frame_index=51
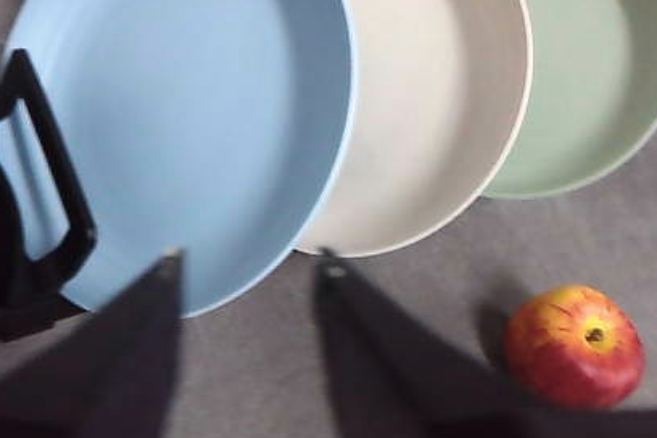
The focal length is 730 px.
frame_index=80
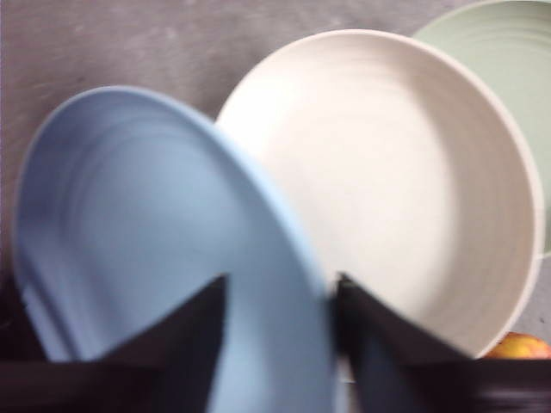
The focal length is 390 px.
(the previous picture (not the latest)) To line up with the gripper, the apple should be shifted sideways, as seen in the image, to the left.
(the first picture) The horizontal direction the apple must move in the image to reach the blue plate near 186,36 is left.
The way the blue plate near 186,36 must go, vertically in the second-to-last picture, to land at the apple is down.
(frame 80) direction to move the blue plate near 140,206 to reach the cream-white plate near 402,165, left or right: right
